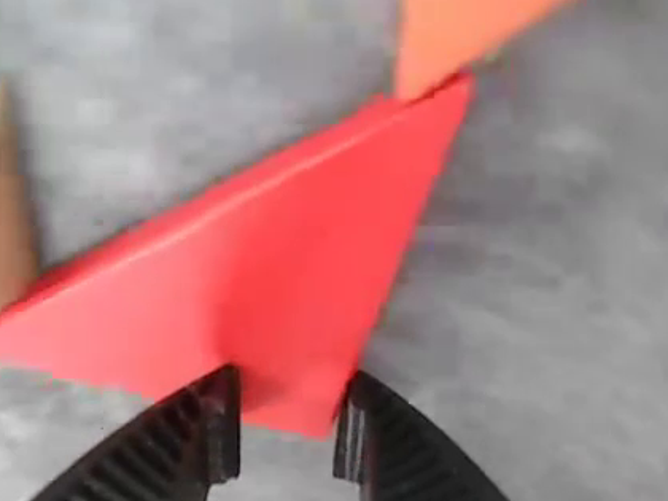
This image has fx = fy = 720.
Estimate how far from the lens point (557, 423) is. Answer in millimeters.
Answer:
about 124 millimeters
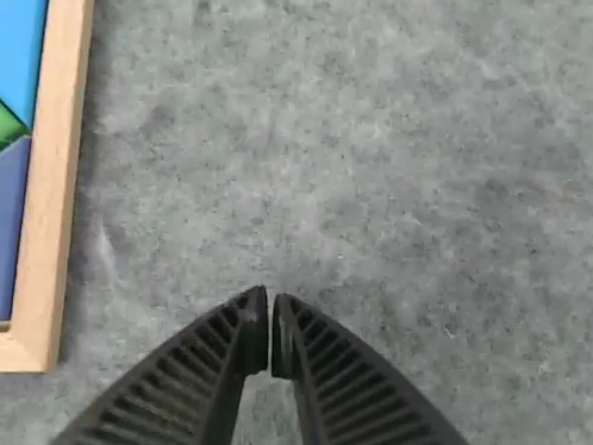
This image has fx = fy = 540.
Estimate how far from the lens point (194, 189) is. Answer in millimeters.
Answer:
about 155 millimeters
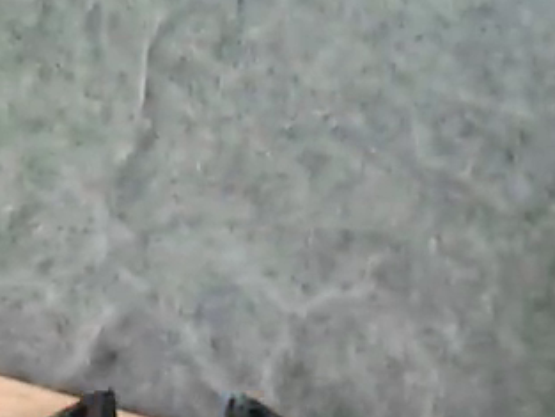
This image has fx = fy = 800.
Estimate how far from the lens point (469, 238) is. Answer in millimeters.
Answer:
about 191 millimeters
